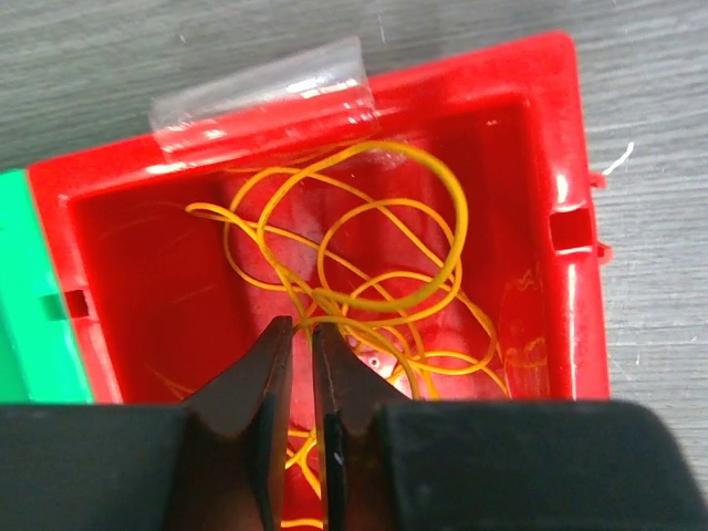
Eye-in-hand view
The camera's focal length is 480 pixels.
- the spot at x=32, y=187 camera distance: 10.5 cm.
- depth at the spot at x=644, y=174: 16.0 cm.
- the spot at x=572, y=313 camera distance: 9.6 cm.
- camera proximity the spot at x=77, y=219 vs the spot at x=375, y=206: The spot at x=77, y=219.
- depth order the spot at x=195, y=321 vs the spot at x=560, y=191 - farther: The spot at x=195, y=321.
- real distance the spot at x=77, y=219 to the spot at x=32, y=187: 1.3 cm.
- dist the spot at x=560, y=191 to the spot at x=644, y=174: 8.9 cm.
